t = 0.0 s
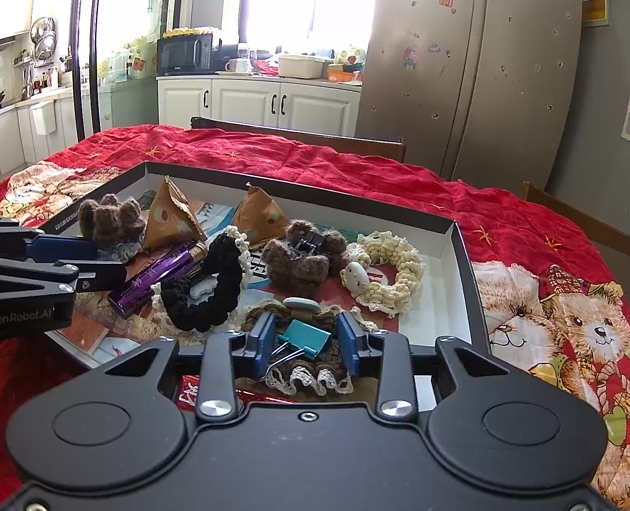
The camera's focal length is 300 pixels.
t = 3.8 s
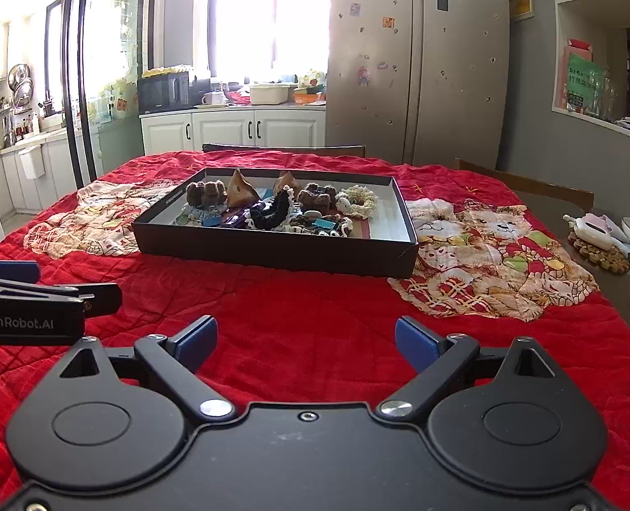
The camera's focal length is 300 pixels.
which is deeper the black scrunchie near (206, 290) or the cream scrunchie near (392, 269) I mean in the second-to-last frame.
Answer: cream scrunchie
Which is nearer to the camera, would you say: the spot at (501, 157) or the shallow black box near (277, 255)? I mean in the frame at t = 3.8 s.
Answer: shallow black box near (277, 255)
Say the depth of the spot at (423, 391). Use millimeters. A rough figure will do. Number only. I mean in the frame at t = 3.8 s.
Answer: 64
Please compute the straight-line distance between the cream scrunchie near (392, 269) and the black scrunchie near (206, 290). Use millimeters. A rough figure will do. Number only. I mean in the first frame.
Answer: 136
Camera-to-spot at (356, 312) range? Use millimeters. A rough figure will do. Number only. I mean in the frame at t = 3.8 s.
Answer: 266
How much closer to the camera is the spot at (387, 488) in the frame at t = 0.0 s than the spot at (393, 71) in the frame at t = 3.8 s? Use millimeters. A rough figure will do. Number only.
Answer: 1179
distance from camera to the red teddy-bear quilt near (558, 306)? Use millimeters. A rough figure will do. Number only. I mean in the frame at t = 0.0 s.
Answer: 218
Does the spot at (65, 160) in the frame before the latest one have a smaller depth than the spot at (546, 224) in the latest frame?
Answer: Yes.
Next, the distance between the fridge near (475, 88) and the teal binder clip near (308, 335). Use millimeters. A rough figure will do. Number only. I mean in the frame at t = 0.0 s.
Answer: 1239
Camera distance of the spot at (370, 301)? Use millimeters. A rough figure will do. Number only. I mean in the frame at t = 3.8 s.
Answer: 278
